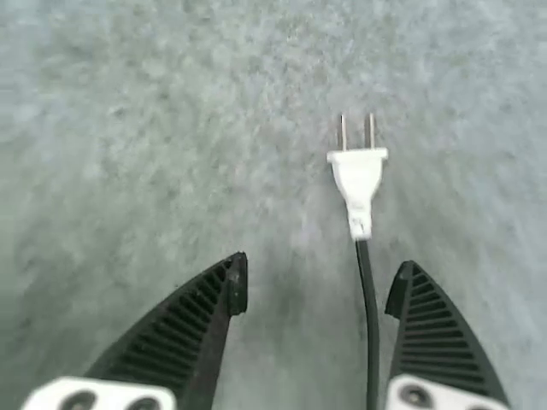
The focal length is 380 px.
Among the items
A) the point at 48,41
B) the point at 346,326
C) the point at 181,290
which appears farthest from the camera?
the point at 346,326

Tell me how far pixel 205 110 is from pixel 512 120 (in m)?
0.146

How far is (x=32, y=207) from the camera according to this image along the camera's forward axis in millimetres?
144

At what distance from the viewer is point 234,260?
0.126 meters

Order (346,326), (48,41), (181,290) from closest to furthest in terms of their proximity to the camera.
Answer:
(181,290) < (48,41) < (346,326)

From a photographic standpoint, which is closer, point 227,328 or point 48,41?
point 227,328

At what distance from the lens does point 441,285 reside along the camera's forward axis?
0.184m

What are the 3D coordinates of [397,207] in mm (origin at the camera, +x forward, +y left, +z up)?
(177, -53, -1)

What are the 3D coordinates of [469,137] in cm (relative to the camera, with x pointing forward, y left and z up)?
(18.3, -8.9, 3.2)

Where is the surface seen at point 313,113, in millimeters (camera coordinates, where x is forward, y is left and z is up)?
(165, -14, 40)

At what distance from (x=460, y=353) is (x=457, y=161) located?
117 mm

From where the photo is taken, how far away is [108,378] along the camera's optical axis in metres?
0.076

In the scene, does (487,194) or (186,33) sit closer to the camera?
(186,33)

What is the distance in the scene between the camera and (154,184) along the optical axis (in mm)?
153

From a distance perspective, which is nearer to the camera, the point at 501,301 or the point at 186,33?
the point at 186,33

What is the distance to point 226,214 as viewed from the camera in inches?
6.29

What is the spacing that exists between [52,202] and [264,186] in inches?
3.19

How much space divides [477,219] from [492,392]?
0.127m

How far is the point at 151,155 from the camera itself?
0.152 m

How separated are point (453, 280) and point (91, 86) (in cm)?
17.9

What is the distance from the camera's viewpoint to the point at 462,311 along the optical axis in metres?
0.188

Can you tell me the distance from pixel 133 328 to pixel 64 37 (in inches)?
4.49

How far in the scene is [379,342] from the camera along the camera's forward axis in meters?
0.178
